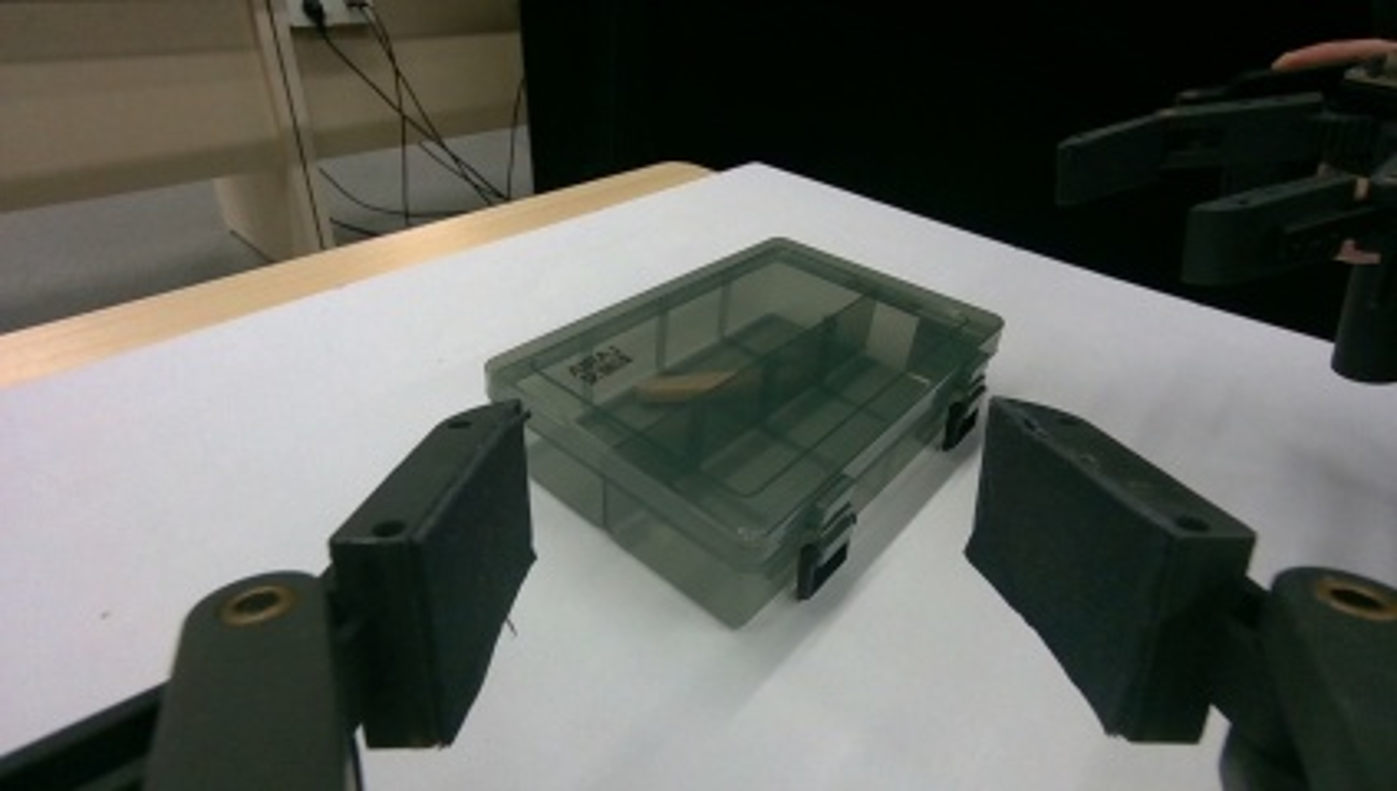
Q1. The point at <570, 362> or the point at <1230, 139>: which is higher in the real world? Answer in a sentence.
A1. It's the point at <1230, 139>.

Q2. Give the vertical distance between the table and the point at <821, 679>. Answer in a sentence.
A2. Its height is 0.0 cm.

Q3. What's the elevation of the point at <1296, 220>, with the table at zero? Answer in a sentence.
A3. Its height is 13.9 cm.

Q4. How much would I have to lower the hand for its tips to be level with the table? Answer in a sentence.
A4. The tips are 12.7 cm up.

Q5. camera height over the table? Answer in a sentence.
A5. It's 19.7 cm up.

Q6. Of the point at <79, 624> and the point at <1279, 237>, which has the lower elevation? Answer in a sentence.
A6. It's the point at <79, 624>.

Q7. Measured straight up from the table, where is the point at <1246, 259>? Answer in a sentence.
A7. It's 12.9 cm up.

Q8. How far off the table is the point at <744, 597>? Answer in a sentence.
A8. It's 1.6 cm up.

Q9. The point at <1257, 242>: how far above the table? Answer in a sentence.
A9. Its height is 13.3 cm.

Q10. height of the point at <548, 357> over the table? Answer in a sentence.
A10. Its height is 3.8 cm.

